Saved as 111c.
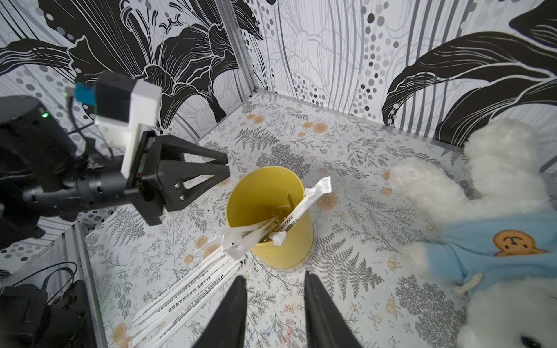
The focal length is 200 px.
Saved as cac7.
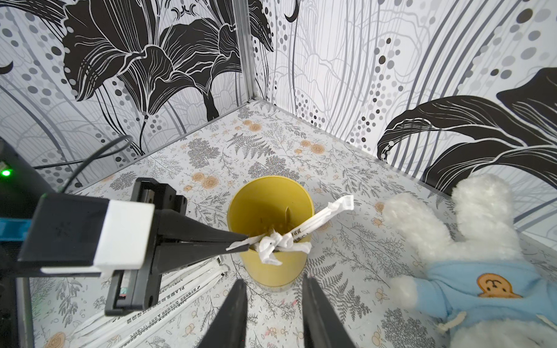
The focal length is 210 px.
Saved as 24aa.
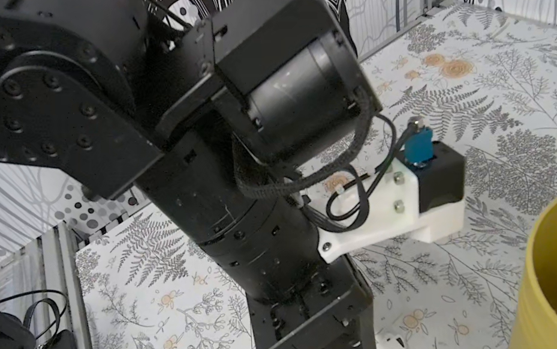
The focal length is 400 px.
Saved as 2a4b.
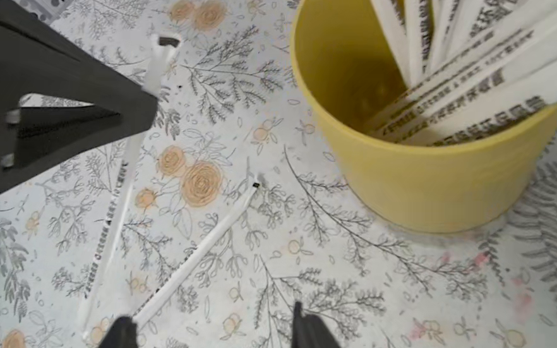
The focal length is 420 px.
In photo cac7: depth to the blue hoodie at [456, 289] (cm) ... 28.5
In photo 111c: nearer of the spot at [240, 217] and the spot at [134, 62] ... spot at [240, 217]
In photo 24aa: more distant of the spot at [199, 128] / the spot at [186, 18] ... spot at [186, 18]
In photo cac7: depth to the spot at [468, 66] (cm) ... 36.5
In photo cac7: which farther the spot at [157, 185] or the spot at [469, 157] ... spot at [469, 157]
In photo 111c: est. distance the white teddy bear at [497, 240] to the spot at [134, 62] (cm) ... 80.5
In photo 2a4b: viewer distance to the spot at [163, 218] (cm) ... 36.8
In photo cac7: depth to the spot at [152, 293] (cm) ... 15.8
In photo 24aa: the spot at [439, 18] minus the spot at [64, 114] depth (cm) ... 54.3
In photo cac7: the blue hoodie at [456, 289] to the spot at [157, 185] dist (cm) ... 39.0
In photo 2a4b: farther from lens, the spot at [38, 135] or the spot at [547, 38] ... spot at [38, 135]
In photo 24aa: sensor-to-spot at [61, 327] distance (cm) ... 47.4
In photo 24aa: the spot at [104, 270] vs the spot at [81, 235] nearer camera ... spot at [104, 270]
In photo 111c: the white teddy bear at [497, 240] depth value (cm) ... 23.1
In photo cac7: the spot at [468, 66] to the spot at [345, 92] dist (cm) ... 24.7
